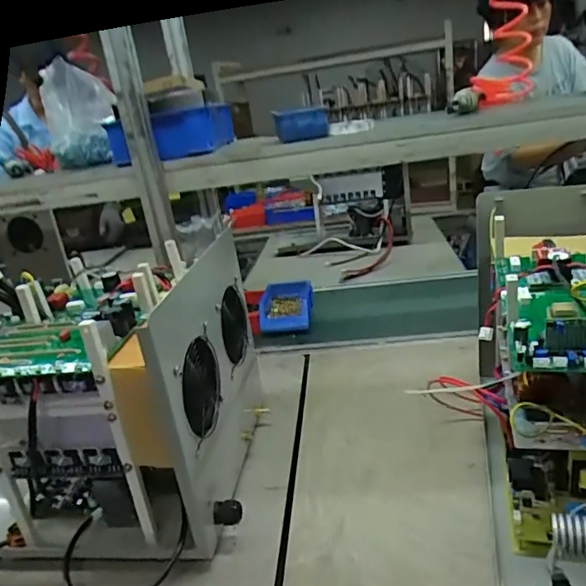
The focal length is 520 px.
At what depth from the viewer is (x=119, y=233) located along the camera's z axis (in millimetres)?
1932

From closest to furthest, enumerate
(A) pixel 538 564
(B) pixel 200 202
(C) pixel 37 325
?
(A) pixel 538 564, (C) pixel 37 325, (B) pixel 200 202

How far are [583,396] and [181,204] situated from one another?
96.3 cm

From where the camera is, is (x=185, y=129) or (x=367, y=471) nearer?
(x=367, y=471)

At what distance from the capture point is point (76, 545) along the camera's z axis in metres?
0.620

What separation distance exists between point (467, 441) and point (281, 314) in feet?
1.690

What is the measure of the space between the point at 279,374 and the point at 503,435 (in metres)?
0.442

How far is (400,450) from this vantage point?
72.6 centimetres

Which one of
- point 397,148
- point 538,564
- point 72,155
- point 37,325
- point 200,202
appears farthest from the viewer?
point 200,202

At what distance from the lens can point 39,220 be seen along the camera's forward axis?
1527 mm

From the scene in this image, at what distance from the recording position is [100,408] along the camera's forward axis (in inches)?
21.09

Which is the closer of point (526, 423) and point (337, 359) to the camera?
point (526, 423)

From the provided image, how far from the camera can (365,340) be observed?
3.417 feet

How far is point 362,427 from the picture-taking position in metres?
0.775

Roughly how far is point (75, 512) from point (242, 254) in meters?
1.445

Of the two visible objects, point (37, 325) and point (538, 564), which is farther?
point (37, 325)

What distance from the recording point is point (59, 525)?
25.59 inches

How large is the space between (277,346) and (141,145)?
468mm

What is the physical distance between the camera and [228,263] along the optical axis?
0.762 m

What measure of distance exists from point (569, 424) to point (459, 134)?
570 mm

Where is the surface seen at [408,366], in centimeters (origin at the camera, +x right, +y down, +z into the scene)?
(20.6, 13.1, 92.7)

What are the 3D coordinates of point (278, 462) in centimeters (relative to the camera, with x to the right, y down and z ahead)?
(-2.0, 23.8, 72.5)

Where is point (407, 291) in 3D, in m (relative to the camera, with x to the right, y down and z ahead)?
(0.279, -0.003, 1.262)
